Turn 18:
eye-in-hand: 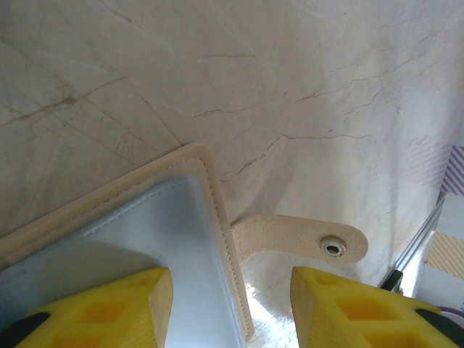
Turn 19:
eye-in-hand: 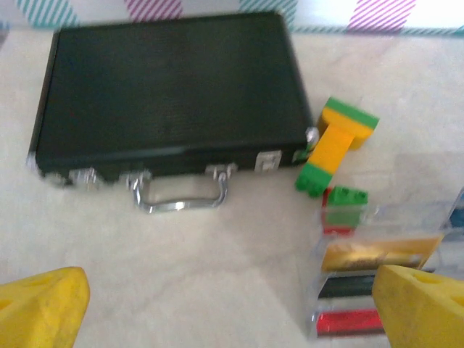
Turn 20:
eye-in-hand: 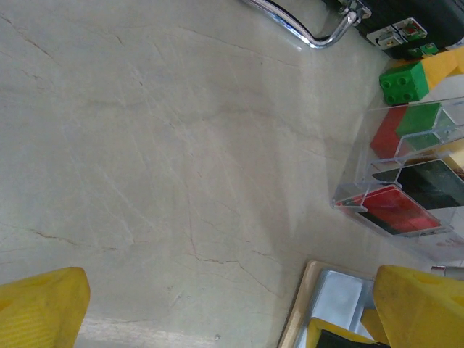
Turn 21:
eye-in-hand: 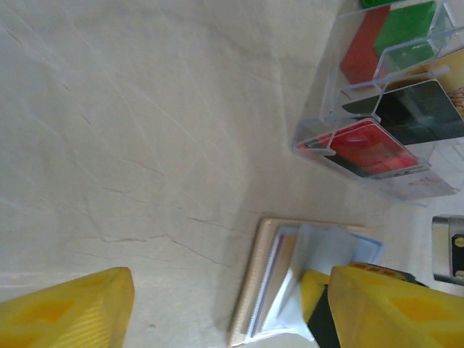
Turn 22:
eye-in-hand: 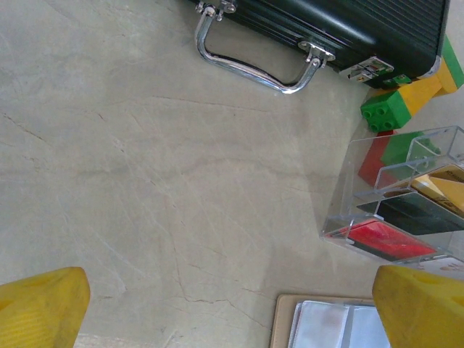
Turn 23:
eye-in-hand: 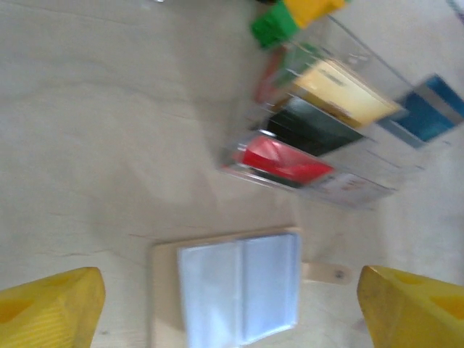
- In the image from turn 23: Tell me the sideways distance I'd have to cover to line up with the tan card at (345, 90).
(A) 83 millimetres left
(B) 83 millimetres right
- B
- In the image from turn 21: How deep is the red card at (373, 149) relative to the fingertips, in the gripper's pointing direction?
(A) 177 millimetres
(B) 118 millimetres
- B
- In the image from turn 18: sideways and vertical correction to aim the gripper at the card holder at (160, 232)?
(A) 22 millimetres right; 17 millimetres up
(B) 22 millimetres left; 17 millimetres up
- B
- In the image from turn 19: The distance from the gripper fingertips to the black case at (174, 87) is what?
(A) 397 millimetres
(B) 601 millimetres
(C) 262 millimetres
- C
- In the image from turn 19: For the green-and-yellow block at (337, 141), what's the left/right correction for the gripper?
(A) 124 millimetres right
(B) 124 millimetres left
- A
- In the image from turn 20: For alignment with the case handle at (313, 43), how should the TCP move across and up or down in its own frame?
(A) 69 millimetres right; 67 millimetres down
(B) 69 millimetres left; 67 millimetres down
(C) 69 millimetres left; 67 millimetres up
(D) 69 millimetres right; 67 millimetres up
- D
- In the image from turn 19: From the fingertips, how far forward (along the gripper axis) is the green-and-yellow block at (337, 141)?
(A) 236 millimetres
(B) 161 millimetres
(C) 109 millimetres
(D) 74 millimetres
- A
